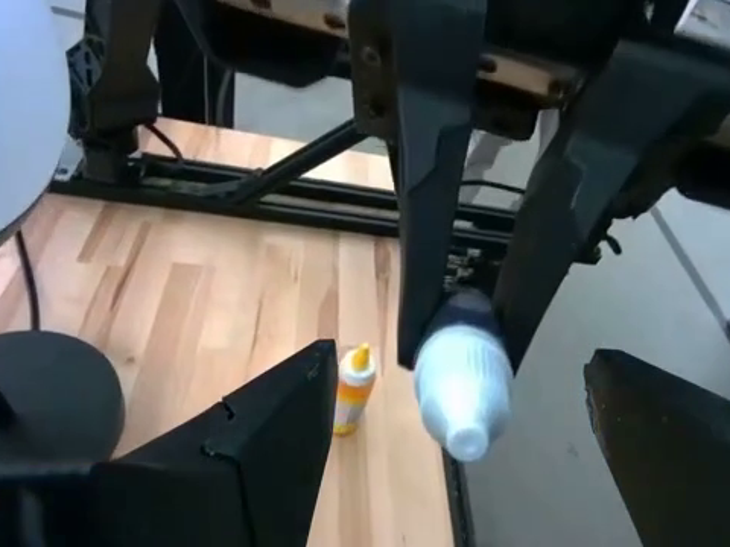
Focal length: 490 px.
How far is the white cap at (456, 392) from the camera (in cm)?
8.4
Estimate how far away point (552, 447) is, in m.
1.515
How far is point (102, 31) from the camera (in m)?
0.406
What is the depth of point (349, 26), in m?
0.109
